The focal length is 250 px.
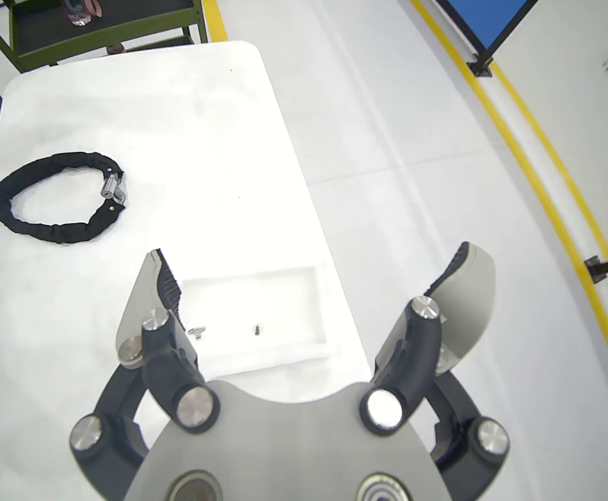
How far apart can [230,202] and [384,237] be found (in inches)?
35.11

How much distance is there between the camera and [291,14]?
4.967 feet

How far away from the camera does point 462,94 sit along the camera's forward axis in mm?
1589

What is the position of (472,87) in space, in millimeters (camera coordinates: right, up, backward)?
(1176, 1130, -1633)

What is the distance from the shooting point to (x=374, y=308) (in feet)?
3.613

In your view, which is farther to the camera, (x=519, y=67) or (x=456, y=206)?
(x=519, y=67)

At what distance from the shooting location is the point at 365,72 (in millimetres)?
1479

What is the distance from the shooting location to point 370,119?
137.8 cm

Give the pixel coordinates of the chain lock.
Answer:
(57, 199)

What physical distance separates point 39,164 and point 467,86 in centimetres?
224.4

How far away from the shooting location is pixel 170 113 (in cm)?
49.9

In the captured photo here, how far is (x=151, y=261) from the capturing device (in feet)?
0.338

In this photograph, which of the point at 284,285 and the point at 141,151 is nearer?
the point at 284,285

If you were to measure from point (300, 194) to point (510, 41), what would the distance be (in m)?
2.119

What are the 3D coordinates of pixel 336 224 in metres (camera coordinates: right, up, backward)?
(0.136, 0.120, -1.175)

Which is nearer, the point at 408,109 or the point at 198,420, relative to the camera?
the point at 198,420

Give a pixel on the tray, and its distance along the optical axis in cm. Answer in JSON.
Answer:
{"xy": [287, 305], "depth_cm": 42.5}

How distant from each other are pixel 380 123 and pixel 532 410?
160.0 centimetres

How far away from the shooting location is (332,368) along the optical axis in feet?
1.376

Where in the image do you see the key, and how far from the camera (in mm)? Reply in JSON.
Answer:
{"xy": [199, 333], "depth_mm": 392}
